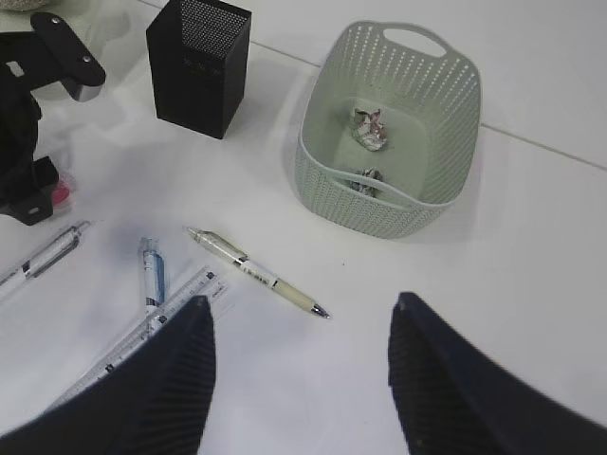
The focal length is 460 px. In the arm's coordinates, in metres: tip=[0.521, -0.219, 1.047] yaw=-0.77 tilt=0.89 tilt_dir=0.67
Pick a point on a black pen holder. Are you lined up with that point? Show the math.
Black pen holder: at (196, 37)
Where the gripper would land if lowered straight down: (239, 393)
Gap right in the picture ≈ -0.058 m
Gap up in the picture ≈ 0.333 m
Picture right, in the arm's axes = (cos(yaw), sin(yaw)) = (cos(-0.77), sin(-0.77)) = (0.718, -0.696)
Picture up, in the arm's axes = (-sin(yaw), cos(yaw)) = (0.696, 0.718)
Move = gap right × picture right + gap up × picture up = -0.058 × (0.718, -0.696) + 0.333 × (0.696, 0.718) = (0.190, 0.279) m
Goal = tip + move = (0.521, -0.219) + (0.190, 0.279) = (0.711, 0.060) m
Distance to move = √(0.190² + 0.279²) = 0.338 m
Lined up (within 0.02 m)? 0.338 ≥ 0.02, so no
